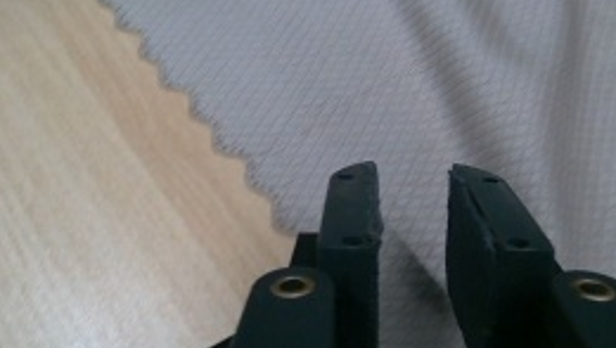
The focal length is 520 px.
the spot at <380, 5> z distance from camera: 16.0 cm.
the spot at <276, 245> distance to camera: 12.4 cm.
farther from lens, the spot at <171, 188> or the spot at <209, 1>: The spot at <209, 1>.
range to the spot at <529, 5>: 15.5 cm.
